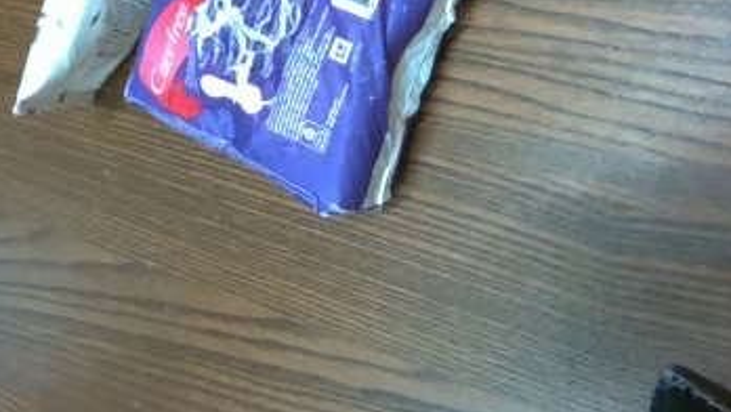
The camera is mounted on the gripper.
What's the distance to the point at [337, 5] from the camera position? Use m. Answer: 0.248 m
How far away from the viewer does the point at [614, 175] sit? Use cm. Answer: 27.0 cm
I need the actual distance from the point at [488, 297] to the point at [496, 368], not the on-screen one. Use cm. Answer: 3.0 cm
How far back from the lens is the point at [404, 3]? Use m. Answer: 0.244 m
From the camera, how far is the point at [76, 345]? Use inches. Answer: 16.2 in
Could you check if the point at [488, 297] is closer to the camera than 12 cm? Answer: no
